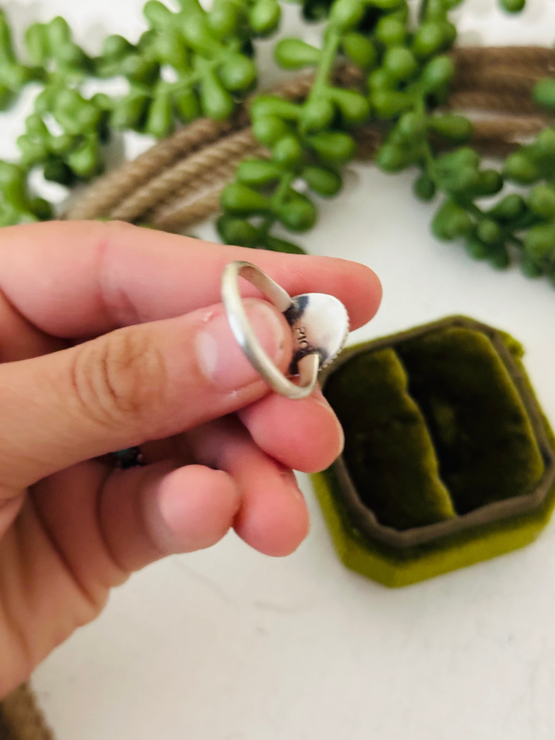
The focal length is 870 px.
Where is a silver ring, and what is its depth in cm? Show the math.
Pixel: (303, 320)
Edge pixels: (224, 270), (325, 365)
Span in the image = √((325 - 224)² + (365 - 270)²) = 139 px
Actual span ≈ 2.0 cm
Distance from the camera = focal length × actual span / span in the image = 870 × 2.0 / 139 = 12.5 cm
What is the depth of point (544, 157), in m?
0.174
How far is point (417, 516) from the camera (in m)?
0.157
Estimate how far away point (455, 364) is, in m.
0.169
